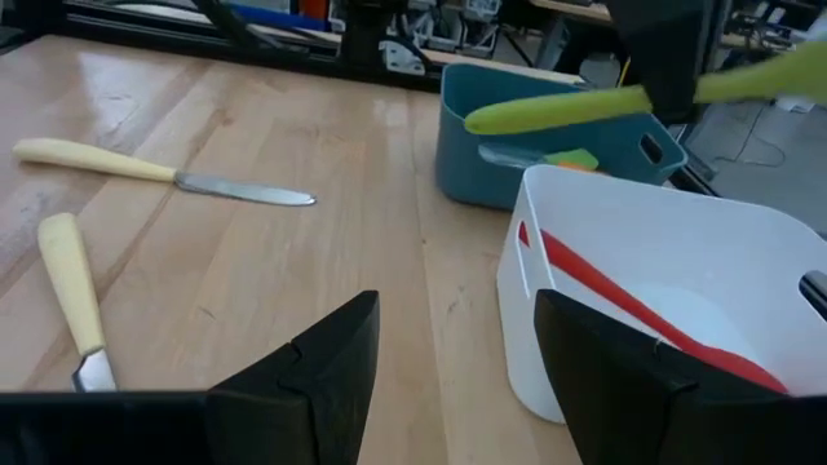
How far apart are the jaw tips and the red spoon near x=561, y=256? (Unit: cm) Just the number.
19.5
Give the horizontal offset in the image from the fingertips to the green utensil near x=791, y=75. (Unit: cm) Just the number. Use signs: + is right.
12.1
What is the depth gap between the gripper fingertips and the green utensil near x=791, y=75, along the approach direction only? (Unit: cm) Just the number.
5.9
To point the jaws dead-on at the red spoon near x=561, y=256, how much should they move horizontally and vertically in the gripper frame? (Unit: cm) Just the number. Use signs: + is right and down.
(8.8, 5.8)
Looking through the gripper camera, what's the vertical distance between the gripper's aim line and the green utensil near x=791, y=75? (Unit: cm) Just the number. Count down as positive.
-5.7
